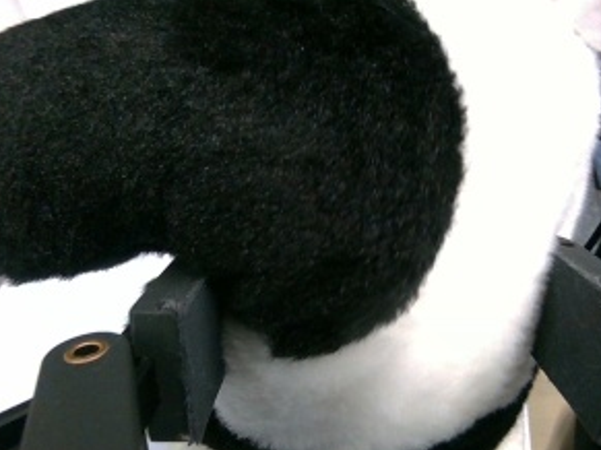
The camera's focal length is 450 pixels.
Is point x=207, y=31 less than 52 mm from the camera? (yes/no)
no
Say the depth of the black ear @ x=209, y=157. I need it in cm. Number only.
7.2
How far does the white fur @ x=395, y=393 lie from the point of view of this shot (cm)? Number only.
8.7
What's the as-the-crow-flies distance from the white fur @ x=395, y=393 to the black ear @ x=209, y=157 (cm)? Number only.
5.7
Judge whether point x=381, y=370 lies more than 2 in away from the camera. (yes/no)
yes
